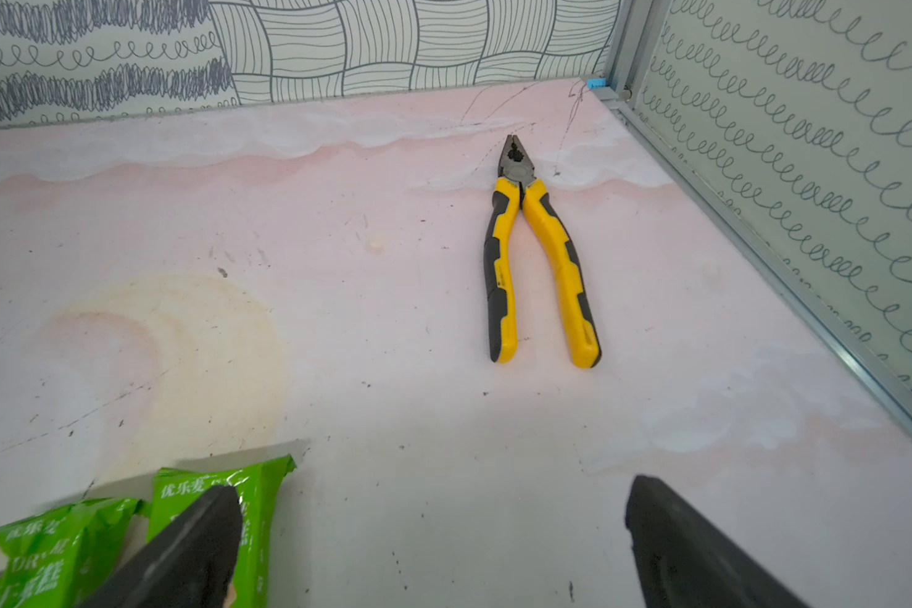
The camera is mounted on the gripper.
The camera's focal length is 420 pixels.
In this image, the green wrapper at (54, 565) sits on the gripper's left.
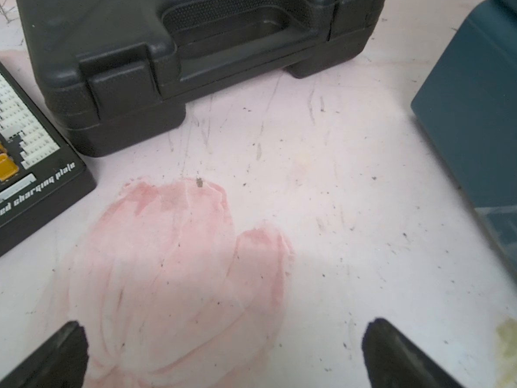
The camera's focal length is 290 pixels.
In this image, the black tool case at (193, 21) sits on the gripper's left.
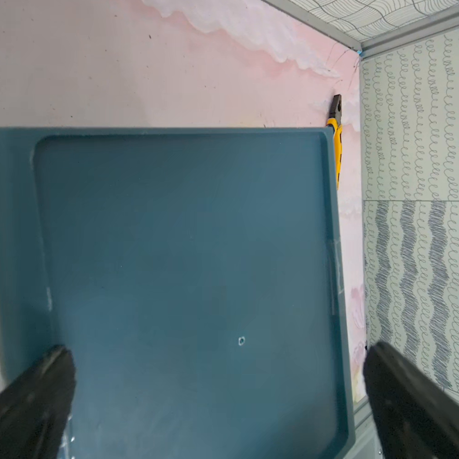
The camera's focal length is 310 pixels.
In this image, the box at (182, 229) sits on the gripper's left.
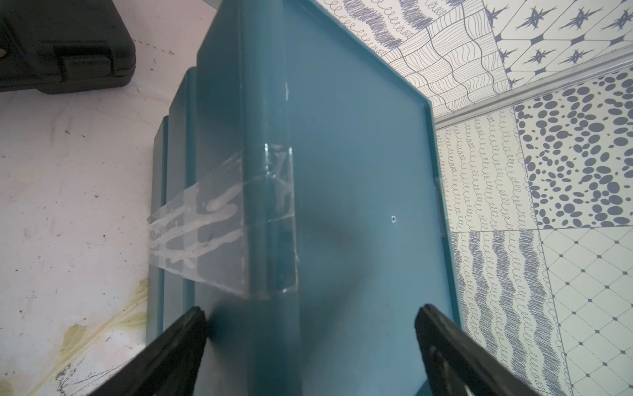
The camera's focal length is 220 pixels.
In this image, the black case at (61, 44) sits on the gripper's left.
